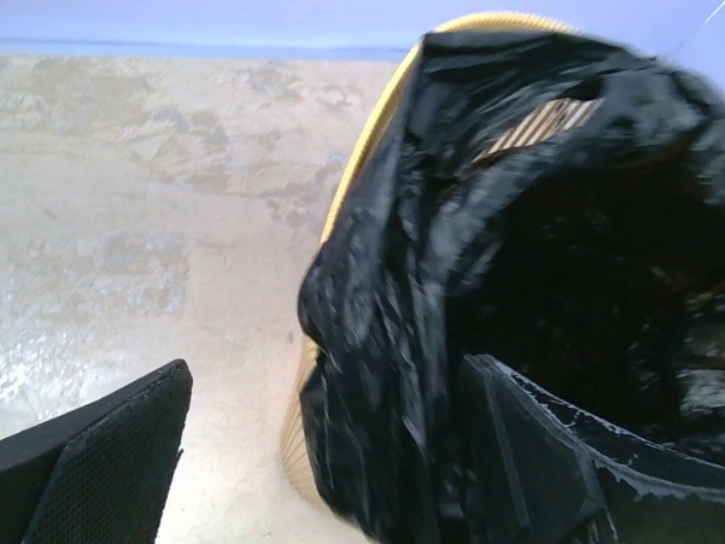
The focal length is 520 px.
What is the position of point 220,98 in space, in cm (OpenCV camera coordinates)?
(-15.3, -18.6, 55.7)

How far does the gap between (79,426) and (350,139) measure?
515 millimetres

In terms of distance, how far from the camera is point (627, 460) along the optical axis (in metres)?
0.084

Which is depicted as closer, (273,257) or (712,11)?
(273,257)

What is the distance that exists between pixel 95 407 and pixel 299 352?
0.358 metres

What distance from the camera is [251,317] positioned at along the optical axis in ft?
1.518

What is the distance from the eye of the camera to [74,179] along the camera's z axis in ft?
1.560

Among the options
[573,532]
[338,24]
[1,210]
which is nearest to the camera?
[573,532]

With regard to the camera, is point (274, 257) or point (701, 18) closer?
point (274, 257)

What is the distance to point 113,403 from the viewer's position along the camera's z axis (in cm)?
10.5

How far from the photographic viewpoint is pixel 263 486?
0.407m

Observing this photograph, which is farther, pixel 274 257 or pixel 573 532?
pixel 274 257

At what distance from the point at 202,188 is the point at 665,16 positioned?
0.696m

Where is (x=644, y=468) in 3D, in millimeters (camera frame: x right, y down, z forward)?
(46, 32, 83)

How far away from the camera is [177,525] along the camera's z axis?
382mm

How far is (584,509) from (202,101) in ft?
1.836

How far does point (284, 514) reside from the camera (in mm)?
403

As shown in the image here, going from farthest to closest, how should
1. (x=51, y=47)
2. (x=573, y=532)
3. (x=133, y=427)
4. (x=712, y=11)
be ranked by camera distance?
(x=712, y=11) > (x=51, y=47) > (x=133, y=427) > (x=573, y=532)

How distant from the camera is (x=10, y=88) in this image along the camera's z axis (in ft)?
1.639

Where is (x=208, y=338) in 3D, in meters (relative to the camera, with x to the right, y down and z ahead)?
(-0.133, 0.057, 0.445)

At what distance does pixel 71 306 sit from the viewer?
0.428 meters

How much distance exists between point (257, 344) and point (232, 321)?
0.030 metres

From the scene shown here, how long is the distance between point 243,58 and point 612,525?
2.014 ft
